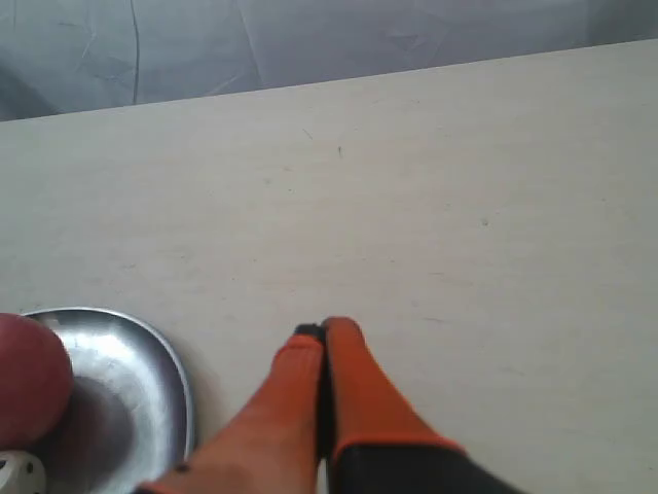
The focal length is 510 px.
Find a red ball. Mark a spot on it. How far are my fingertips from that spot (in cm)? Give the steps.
Where the fingertips would meet: at (325, 361), depth ≈ 12.0 cm
Red ball: at (26, 376), depth ≈ 28.8 cm
Ahead = object depth - fingertip depth = 28.8 - 12.0 = 16.8 cm
Right of the fingertips ≈ -16.9 cm
Down from the fingertips ≈ 5.2 cm
Distance = √(ahead² + right² + down²) = √(16.8² + (-16.9)² + 5.2²) = 24.4 cm
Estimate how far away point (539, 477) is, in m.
0.248
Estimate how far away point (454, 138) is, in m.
0.499
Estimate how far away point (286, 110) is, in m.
0.619
